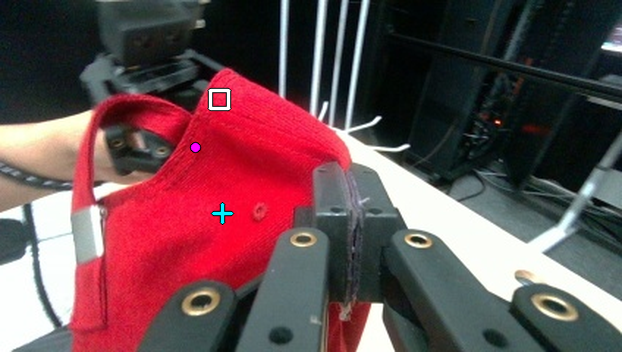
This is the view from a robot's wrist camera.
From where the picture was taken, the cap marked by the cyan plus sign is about 13.0 centimetres away.
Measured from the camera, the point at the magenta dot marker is 11.8 centimetres away.
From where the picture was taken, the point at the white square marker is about 11.5 centimetres away.
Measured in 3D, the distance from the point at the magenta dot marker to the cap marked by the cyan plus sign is 2.9 centimetres.
